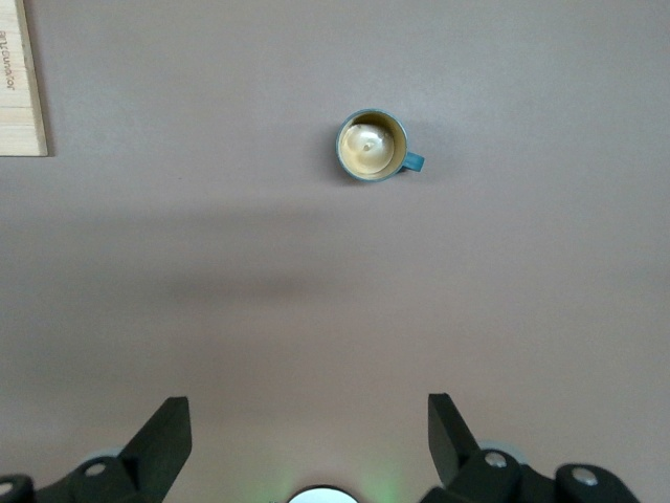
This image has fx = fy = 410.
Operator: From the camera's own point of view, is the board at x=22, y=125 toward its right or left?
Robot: left
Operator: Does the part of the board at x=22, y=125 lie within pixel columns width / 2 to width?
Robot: no
